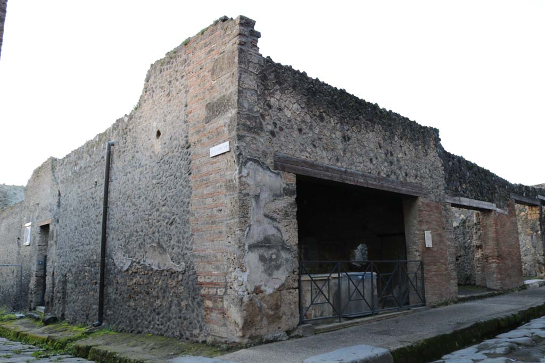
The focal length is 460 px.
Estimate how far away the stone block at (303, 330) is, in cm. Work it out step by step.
Edges: (288, 333), (315, 329)
Actual size ≈ 32.2 cm
Size in the image = √((315 - 288)² + (333 - 329)²) = 27 px
Depth = focal length · actual size / size in the image = 460 · 32.2 / 27 = 548.6 cm
